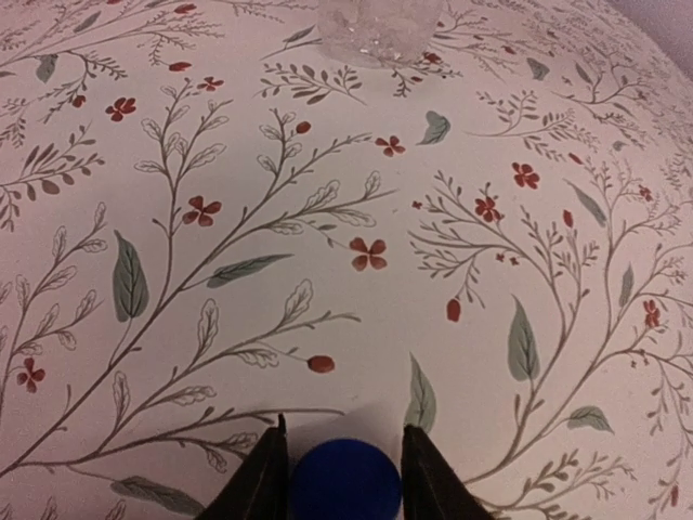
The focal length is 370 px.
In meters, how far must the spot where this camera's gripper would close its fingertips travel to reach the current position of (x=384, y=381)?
0.024

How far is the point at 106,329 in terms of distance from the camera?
103mm

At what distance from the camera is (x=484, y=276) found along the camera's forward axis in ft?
0.432

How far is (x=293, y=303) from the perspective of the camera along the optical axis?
0.384ft

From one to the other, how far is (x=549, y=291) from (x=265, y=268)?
4.34 inches

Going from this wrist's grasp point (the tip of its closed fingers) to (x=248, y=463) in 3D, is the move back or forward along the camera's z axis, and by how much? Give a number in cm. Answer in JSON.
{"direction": "back", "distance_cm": 2.1}

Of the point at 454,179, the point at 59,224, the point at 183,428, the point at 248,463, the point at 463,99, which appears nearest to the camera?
the point at 248,463

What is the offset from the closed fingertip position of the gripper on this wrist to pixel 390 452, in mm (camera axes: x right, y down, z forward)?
(14, 7, 6)

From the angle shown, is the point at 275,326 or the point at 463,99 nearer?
the point at 275,326

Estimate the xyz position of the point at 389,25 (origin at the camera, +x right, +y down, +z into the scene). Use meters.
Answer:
(0.030, -0.150, 0.208)

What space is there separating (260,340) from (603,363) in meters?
0.135

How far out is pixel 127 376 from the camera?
9.8 centimetres

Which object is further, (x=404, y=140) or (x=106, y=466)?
(x=404, y=140)

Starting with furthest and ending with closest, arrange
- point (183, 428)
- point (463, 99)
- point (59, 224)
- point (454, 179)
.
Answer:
point (463, 99), point (454, 179), point (59, 224), point (183, 428)

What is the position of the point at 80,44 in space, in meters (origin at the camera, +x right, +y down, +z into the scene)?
(-0.169, -0.136, 0.169)

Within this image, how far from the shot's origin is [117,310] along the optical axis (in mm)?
106

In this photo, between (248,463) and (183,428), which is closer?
(248,463)

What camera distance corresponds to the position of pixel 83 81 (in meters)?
0.153

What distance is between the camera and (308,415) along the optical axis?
10.2 cm

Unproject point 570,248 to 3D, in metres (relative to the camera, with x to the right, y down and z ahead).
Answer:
(0.102, -0.003, 0.145)

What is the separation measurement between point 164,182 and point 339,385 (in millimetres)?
99

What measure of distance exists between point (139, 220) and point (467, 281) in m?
0.123

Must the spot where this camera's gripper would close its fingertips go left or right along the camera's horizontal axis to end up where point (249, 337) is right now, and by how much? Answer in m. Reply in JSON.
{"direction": "left", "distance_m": 0.029}

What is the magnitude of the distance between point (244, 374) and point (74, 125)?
14.5 centimetres

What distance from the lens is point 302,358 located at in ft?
0.359

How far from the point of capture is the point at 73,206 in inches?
4.74

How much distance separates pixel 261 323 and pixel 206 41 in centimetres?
16.5
